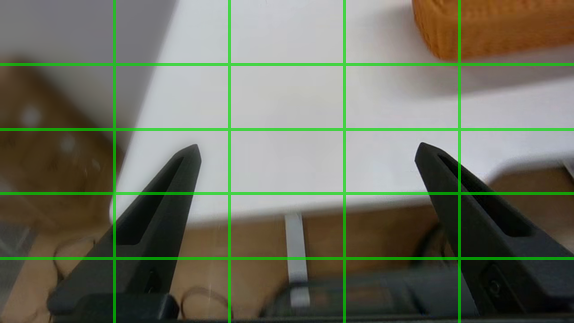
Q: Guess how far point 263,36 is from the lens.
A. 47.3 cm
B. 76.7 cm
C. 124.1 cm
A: A.
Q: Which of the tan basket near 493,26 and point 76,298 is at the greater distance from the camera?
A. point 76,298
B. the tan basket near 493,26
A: B.
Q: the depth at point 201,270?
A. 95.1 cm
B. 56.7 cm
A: A.
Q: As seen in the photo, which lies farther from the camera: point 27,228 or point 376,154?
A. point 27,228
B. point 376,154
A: A.
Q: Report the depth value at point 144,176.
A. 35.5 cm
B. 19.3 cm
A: A.
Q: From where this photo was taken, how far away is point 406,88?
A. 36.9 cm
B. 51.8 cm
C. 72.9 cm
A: A.
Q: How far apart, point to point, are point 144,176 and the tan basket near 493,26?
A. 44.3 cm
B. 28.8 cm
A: A.
